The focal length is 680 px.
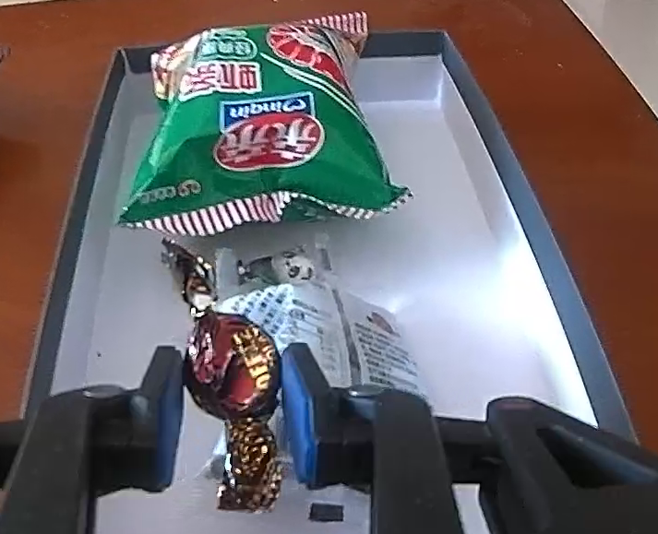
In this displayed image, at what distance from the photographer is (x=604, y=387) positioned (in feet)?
0.625

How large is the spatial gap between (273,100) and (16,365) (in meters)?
0.141

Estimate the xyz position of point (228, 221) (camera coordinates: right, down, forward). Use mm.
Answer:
(-37, -16, 247)

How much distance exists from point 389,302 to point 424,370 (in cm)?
3.4

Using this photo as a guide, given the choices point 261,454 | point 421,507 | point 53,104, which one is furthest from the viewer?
point 53,104

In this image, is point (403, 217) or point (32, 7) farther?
point (32, 7)

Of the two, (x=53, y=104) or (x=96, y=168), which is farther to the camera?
(x=53, y=104)

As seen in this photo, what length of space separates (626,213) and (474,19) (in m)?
0.199

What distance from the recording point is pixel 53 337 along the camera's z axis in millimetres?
214

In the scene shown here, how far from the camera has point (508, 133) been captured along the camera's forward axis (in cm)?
34.6

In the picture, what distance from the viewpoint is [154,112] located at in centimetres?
32.8

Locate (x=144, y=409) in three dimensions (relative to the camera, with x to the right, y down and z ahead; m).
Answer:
(-0.026, 0.021, 0.095)

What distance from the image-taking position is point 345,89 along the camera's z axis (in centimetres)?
26.0

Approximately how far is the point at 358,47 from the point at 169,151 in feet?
0.415

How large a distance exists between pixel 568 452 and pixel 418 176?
241 millimetres

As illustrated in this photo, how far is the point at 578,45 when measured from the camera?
1.368 feet

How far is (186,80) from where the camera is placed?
0.252m

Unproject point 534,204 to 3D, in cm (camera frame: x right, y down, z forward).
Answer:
(7.5, -2.1, 24.0)

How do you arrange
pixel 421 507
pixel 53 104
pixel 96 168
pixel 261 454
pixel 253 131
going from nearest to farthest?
pixel 421 507
pixel 261 454
pixel 253 131
pixel 96 168
pixel 53 104

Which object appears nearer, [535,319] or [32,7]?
[535,319]

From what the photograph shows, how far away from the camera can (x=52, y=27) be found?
428 mm

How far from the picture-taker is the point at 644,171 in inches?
12.91

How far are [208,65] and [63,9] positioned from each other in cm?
26.5
